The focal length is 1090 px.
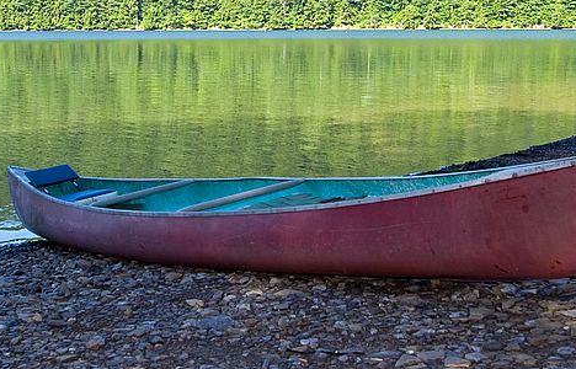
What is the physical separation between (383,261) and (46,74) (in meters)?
51.7

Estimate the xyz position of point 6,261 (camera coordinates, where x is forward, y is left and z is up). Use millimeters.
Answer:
(13072, 3388, -927)

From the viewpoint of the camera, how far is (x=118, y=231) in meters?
11.9

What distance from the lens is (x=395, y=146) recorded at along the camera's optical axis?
2684cm

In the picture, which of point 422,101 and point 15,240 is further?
point 422,101

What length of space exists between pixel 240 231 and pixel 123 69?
181 ft

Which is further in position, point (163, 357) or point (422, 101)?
point (422, 101)

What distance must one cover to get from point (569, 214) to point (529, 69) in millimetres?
54738

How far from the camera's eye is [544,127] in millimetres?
30404

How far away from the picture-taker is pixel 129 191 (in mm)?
14209

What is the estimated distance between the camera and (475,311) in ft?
30.6

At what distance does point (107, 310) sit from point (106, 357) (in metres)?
1.54

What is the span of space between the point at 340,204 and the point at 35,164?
617 inches

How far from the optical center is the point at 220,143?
92.4ft

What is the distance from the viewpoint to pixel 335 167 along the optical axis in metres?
23.5

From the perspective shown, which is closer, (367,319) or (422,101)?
(367,319)

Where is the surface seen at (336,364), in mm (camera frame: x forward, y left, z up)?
(8152, -364, -1352)

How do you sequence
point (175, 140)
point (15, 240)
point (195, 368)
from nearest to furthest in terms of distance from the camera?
point (195, 368)
point (15, 240)
point (175, 140)

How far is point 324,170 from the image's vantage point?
23164 mm

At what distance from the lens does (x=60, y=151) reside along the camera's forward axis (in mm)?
26589

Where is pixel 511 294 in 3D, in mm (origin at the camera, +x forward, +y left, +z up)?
(9729, -1991, -983)

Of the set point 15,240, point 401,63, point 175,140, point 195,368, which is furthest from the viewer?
point 401,63

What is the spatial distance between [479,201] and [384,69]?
5533 cm
